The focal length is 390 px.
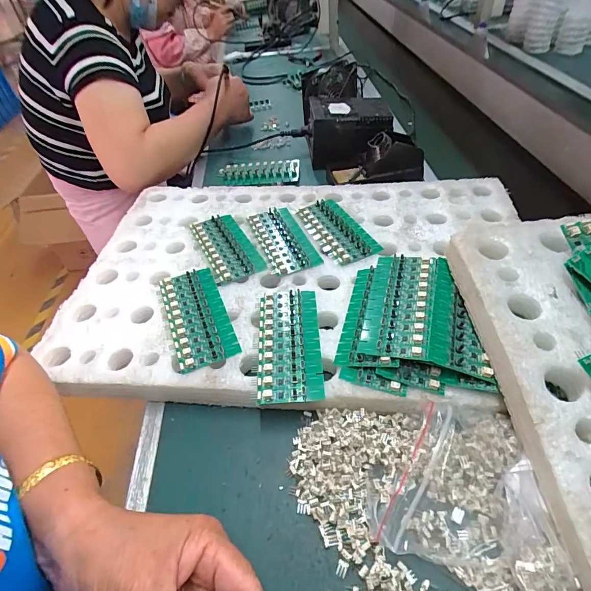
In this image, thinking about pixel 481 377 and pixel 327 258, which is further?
pixel 327 258

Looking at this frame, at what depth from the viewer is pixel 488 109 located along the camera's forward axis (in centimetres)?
98.4

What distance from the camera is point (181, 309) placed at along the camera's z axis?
1.428 feet

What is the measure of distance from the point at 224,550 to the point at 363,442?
160mm

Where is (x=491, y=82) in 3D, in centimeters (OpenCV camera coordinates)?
(47.6, -51.7, 93.9)

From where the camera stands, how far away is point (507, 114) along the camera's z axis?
0.95 metres

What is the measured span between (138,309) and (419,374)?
1.040 ft

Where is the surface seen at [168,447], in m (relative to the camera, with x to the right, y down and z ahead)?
(-0.119, 0.143, 0.362)

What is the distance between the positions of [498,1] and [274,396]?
1609 mm

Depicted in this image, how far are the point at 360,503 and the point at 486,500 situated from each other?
9.9cm

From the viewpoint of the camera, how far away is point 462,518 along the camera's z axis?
30.2cm

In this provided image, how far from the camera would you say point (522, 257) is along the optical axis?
370 mm

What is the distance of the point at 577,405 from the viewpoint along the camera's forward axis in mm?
281

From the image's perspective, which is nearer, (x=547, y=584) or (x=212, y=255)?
(x=547, y=584)

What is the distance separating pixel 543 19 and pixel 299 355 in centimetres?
123.9

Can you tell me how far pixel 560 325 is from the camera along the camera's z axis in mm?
319

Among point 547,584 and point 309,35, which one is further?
point 309,35

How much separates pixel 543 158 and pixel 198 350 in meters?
0.66

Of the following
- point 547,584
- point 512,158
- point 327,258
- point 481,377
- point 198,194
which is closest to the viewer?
point 547,584

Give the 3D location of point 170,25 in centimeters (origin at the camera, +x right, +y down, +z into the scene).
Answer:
(-47.5, -102.3, 146.3)

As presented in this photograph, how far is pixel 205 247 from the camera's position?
1.676 feet

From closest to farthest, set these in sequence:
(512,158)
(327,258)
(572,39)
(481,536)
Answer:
(481,536)
(327,258)
(512,158)
(572,39)

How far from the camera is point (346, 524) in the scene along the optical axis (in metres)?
0.30
